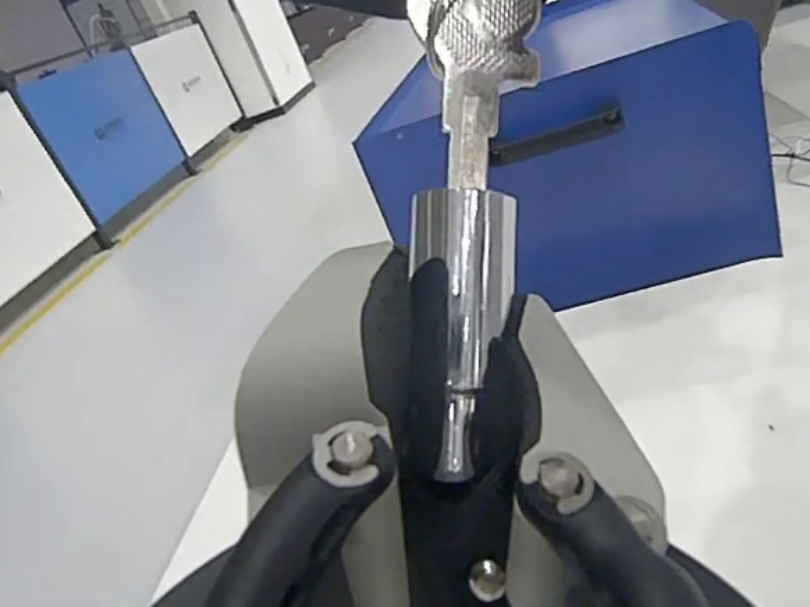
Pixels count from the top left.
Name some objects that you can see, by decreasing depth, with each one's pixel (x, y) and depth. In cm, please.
white barrier panel: [180, 67]; 552.3 cm
blue barrier panel: [100, 119]; 445.6 cm

